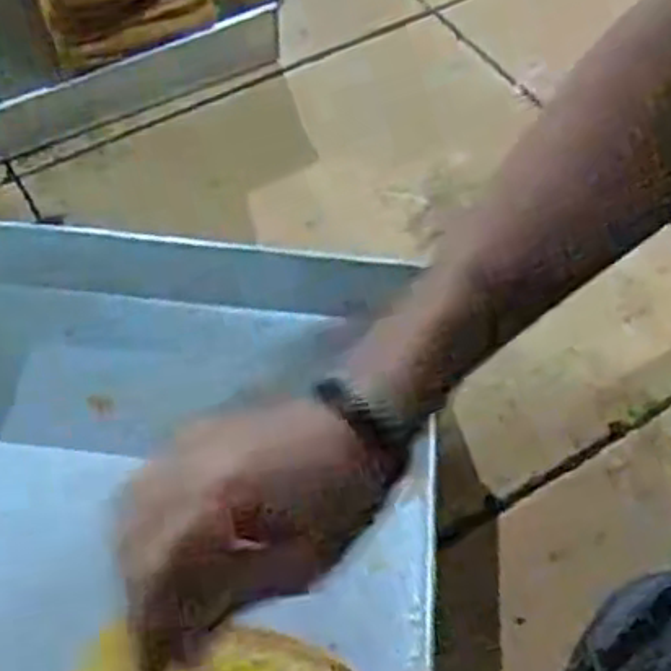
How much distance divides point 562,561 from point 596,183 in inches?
9.86

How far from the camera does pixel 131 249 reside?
0.629 metres

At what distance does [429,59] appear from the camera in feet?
2.655

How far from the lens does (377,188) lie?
73.0 cm

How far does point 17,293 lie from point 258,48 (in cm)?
28.5

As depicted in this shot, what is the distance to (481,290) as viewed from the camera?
412mm

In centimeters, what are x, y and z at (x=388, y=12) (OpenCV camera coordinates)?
(4.7, -28.4, 81.7)

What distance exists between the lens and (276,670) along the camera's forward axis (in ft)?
1.488

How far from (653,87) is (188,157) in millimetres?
424

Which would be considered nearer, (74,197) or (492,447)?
(492,447)

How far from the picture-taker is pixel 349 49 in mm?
802

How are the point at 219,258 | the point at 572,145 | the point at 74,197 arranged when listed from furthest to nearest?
the point at 74,197 → the point at 219,258 → the point at 572,145

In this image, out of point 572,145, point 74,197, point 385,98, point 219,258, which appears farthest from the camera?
point 385,98

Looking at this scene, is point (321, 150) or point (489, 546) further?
point (321, 150)

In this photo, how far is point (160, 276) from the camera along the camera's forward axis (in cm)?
64.0

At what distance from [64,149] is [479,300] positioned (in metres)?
0.440

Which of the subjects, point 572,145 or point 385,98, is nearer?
point 572,145

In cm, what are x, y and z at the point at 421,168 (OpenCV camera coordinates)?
(6.6, -13.1, 73.7)

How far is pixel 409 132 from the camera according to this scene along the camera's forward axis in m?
0.762

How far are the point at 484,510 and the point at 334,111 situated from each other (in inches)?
13.92

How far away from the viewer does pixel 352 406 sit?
0.407m

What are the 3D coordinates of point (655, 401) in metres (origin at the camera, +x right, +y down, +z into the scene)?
(0.200, 0.040, 0.620)

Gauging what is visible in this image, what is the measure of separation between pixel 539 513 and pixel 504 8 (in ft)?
1.559
